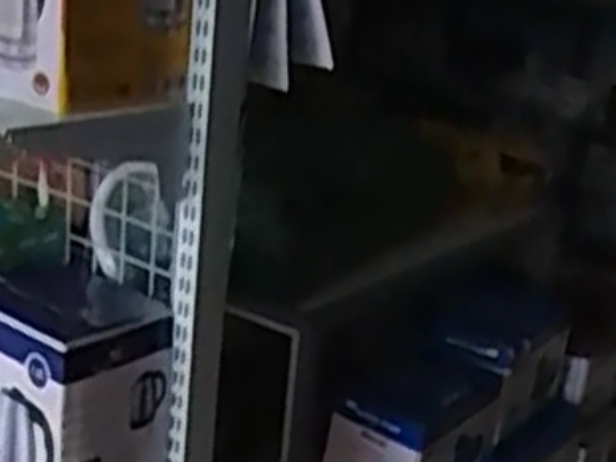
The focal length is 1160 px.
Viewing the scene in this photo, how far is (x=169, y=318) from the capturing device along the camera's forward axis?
1.416m

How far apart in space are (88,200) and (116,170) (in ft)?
0.225

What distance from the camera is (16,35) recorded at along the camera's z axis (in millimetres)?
1217

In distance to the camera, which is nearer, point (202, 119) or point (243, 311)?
point (202, 119)

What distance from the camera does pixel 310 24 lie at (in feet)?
4.536

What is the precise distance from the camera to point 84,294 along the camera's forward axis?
5.108 feet

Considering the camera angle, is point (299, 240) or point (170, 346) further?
point (299, 240)

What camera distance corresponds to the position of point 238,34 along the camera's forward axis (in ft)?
4.374

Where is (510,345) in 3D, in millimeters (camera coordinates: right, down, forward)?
(369, 209, 2082)

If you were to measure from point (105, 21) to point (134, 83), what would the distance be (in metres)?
0.078

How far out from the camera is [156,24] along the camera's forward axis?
1.313 metres

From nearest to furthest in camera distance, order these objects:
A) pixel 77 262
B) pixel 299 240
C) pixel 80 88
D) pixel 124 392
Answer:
1. pixel 80 88
2. pixel 124 392
3. pixel 77 262
4. pixel 299 240

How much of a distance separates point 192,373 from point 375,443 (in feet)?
1.911

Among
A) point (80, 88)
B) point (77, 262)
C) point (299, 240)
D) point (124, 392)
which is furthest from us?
point (299, 240)

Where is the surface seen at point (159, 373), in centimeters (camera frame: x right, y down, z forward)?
(-17.8, 17.3, 140.7)

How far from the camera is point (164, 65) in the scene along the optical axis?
1326 mm

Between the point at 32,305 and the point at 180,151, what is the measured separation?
9.65 inches

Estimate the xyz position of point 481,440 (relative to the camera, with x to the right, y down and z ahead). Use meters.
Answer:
(0.314, 0.380, 2.067)

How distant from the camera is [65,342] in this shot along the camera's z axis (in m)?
1.304

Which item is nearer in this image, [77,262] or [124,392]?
[124,392]

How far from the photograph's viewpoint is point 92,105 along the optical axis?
1.274 meters

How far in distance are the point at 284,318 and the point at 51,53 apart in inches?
32.52

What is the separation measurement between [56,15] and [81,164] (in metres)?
0.381
